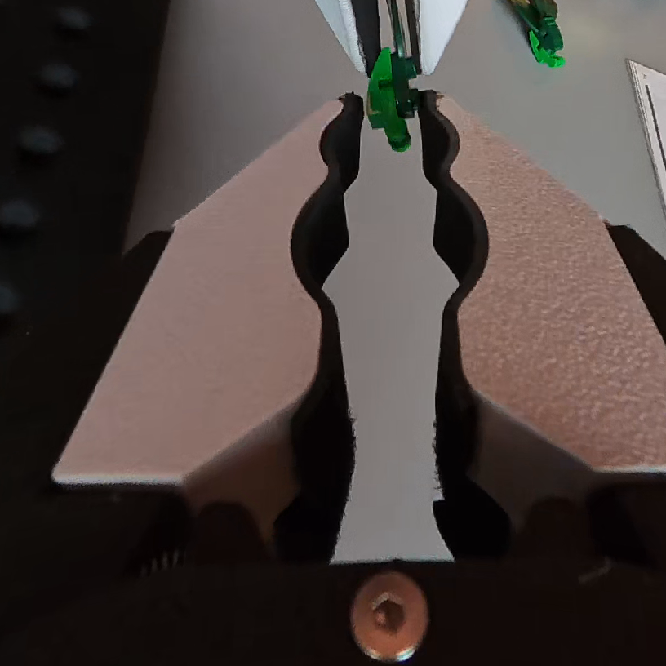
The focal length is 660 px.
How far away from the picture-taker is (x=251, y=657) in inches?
2.24

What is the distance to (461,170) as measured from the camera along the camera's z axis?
10.3 centimetres

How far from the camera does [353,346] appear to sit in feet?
0.714

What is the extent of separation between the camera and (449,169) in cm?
10.3

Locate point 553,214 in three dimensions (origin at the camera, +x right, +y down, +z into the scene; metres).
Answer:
(0.033, -0.019, 0.094)

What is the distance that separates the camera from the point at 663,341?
0.251 feet

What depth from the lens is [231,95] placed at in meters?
0.222

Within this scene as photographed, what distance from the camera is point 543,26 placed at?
286mm

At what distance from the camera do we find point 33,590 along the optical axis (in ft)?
0.216

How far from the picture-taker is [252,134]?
0.729 ft

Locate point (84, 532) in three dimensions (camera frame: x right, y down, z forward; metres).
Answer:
(-0.022, 0.016, 0.069)
